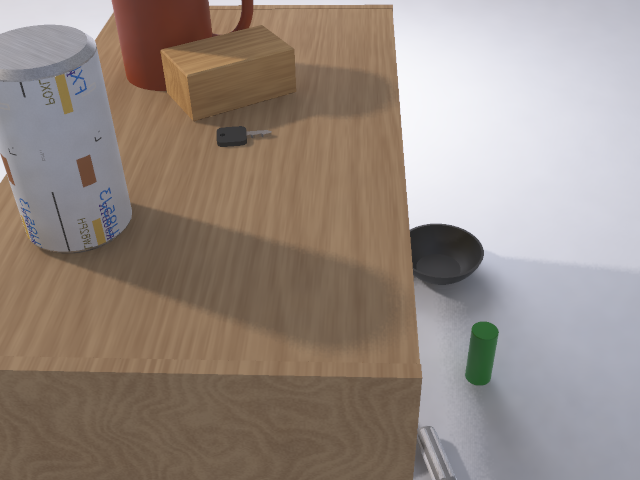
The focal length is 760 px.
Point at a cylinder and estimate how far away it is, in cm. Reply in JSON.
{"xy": [481, 353], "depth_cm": 74.8}
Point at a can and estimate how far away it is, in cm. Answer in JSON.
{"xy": [60, 139], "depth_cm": 41.6}
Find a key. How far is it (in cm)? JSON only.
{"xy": [238, 136], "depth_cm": 56.6}
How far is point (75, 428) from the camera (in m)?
0.42
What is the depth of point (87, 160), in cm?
43.2
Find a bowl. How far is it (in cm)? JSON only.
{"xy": [444, 253], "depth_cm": 93.7}
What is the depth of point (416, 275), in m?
0.88
